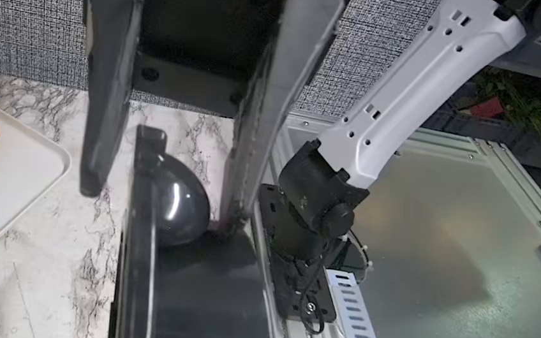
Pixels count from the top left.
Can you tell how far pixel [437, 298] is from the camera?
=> Roughly 0.650 metres.
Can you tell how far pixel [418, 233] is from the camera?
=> Roughly 0.730 metres.
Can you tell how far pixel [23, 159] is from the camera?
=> Roughly 0.506 metres.
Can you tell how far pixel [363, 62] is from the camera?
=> Roughly 0.806 metres.
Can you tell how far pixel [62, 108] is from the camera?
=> Roughly 0.604 metres.
